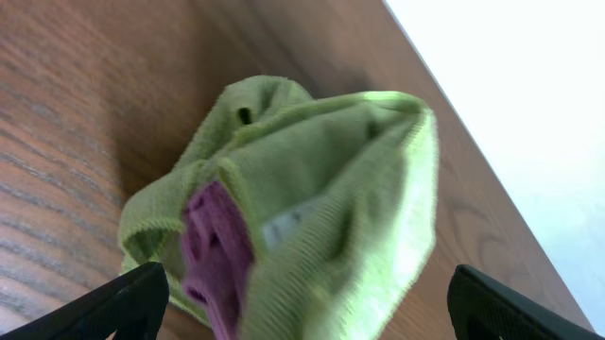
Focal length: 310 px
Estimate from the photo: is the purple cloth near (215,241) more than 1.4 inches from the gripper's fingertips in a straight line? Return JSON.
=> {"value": true}
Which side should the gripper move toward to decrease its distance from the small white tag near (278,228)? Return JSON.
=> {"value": "left"}
